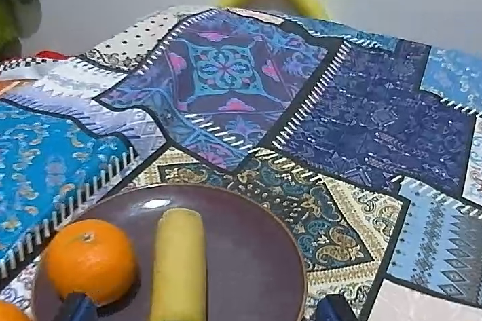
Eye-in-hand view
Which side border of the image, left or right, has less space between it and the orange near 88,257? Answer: Left
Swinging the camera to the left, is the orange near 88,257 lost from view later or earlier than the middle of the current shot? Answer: Later
